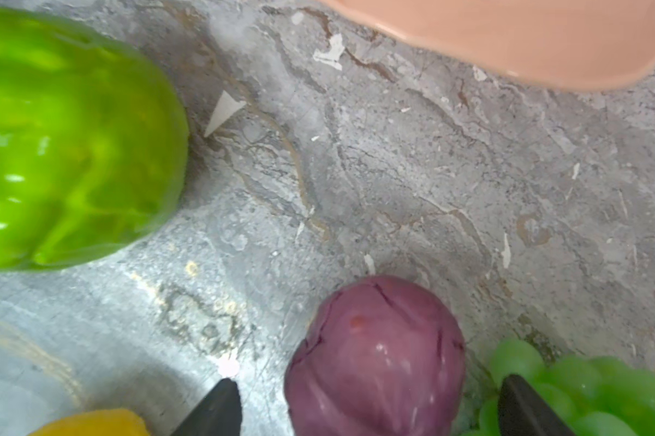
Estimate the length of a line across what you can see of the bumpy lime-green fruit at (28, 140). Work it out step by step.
Real size ≈ 6.1 cm
Opposite edges: (28, 12), (28, 268)
Size in pixels = 268 − 12 = 256 px
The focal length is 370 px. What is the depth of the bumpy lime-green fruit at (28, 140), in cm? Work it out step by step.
Depth = focal length × real size ÷ size in pixels = 370 × 6.1 ÷ 256 = 8.8 cm
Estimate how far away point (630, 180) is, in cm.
15.0
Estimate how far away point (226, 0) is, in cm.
14.8
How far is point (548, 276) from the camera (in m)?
0.15
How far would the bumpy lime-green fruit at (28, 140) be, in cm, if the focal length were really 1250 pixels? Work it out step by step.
Depth = focal length × real size ÷ size in pixels = 1250 × 6.1 ÷ 256 = 29.8 cm
